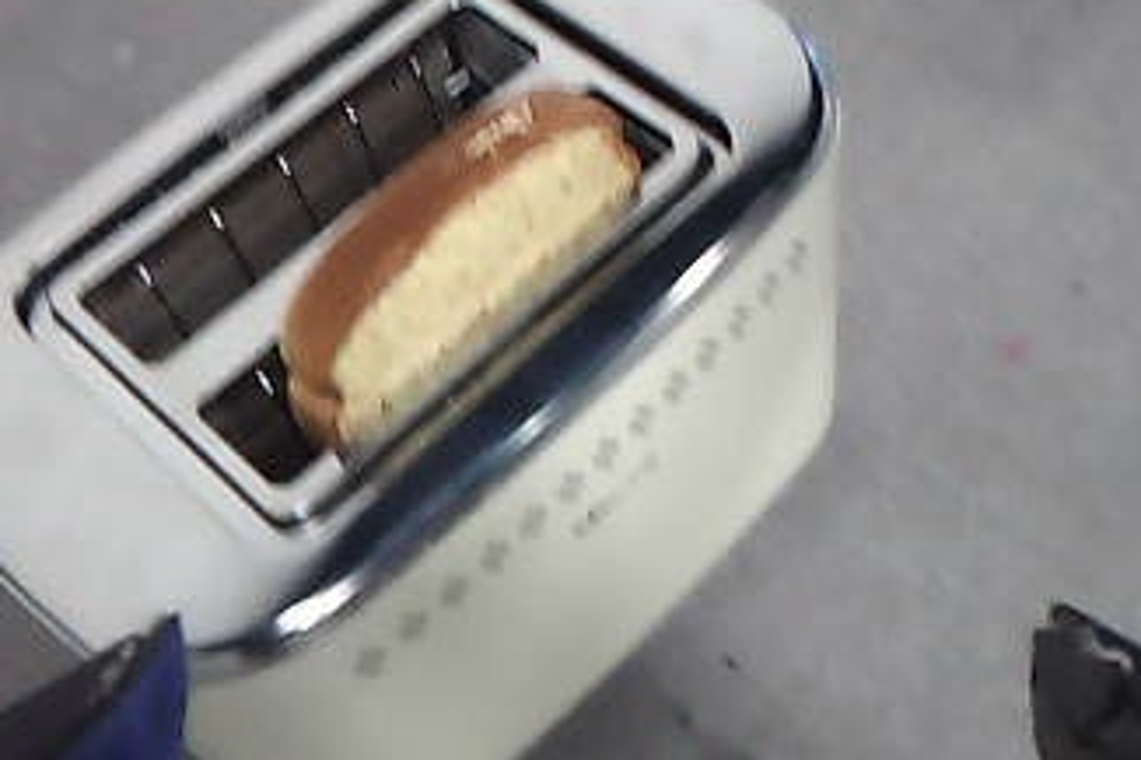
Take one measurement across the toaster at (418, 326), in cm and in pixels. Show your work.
Actual span ≈ 21.5 cm
Opposite edges: (202, 89), (670, 604)
Apparent span = √((670 − 202)² + (604 − 89)²) = 696 px
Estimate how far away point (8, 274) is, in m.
0.429
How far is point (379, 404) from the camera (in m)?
0.386
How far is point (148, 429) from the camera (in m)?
0.398
